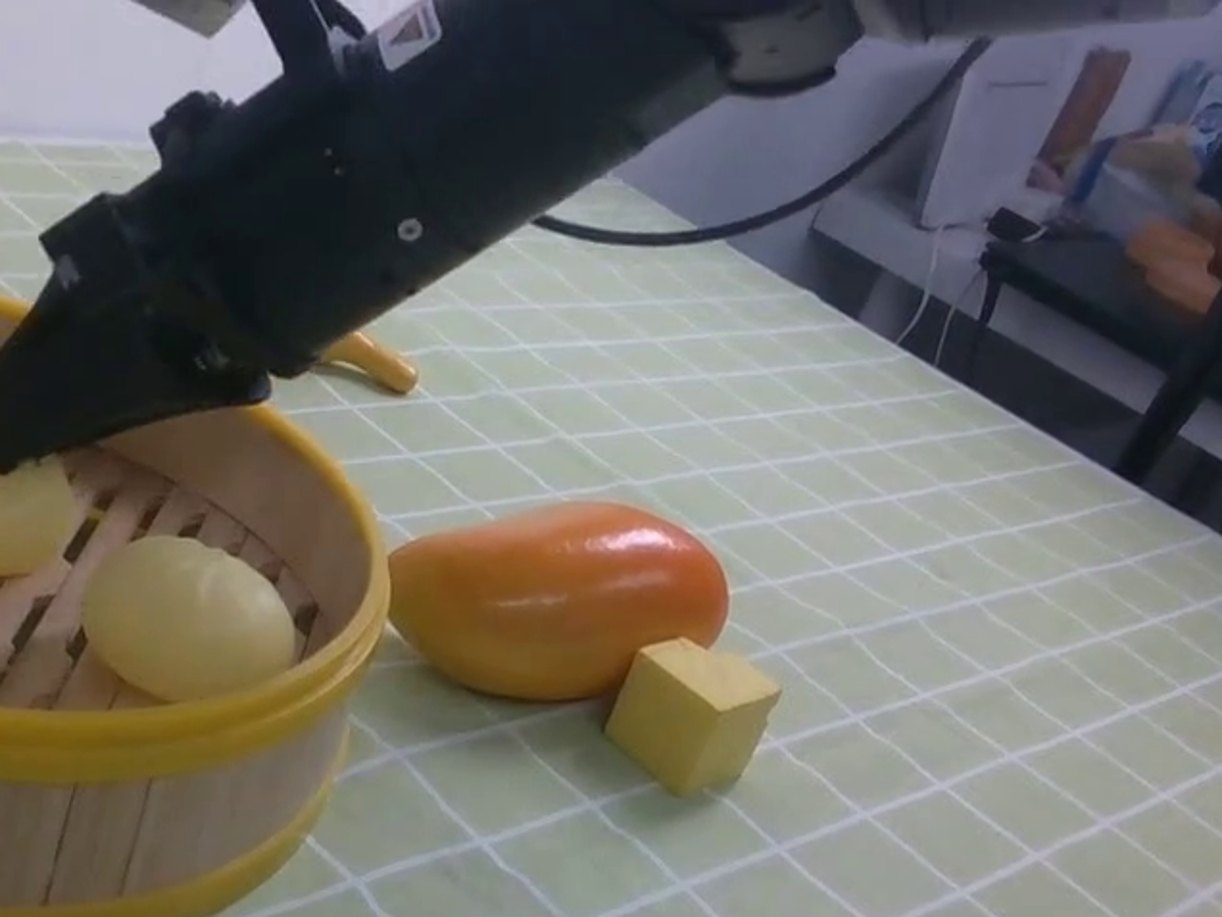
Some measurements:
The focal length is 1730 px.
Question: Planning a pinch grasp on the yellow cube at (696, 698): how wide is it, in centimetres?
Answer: 4.7 centimetres

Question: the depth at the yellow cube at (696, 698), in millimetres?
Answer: 528 millimetres

